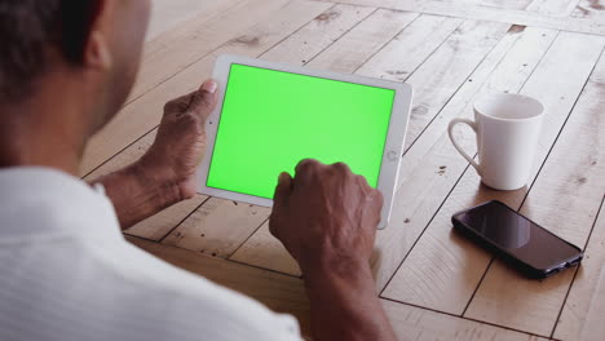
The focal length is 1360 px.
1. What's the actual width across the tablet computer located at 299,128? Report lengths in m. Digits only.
0.157
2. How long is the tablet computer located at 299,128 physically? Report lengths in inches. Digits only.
8.8
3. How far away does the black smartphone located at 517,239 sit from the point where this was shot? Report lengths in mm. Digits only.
1454
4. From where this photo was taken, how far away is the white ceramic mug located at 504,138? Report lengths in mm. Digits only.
1553
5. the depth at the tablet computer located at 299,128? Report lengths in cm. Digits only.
149.8
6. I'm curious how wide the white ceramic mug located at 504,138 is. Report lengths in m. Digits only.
0.102
